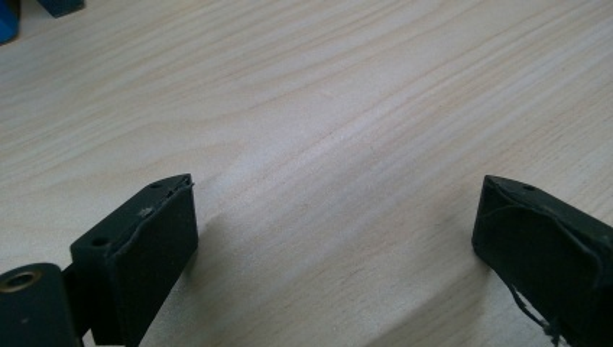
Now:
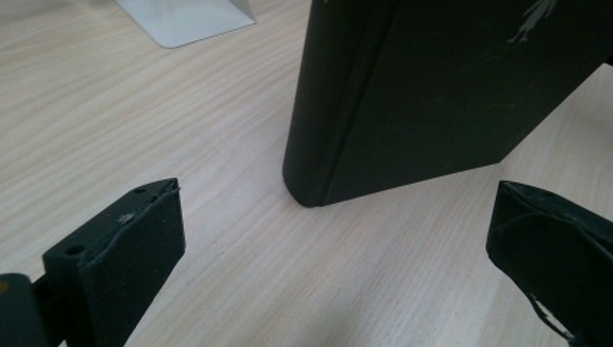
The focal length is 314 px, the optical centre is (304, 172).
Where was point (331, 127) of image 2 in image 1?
out of view
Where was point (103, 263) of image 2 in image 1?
on the gripper
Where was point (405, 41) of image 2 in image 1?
out of view
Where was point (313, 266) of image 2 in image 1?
[564, 110]
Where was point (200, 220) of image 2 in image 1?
[420, 43]
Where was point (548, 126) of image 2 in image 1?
out of view
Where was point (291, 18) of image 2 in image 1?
out of view
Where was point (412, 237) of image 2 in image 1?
out of view
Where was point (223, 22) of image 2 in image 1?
out of view
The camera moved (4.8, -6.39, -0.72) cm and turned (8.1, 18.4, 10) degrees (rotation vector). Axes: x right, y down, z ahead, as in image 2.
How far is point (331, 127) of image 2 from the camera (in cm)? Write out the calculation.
In image 1: out of view, so can't triangulate
Depth by eye ≈ 12.8 cm
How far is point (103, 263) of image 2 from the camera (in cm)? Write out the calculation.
In image 1: it moves with the camera, so can't triangulate
Depth by eye ≈ 5.6 cm
